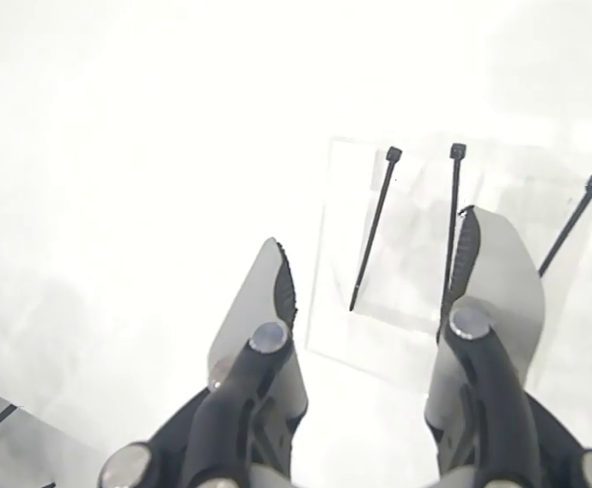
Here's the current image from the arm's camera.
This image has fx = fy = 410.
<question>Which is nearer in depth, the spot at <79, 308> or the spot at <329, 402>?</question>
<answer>The spot at <329, 402>.</answer>
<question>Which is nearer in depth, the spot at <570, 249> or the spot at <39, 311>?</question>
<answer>The spot at <570, 249>.</answer>
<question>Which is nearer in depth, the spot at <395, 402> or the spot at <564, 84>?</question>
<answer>The spot at <564, 84>.</answer>
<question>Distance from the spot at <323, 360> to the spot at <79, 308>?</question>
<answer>Around 21.6 cm.</answer>
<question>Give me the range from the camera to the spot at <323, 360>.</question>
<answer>Around 22.2 cm.</answer>
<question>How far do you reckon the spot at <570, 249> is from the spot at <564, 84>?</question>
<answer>Around 6.4 cm.</answer>
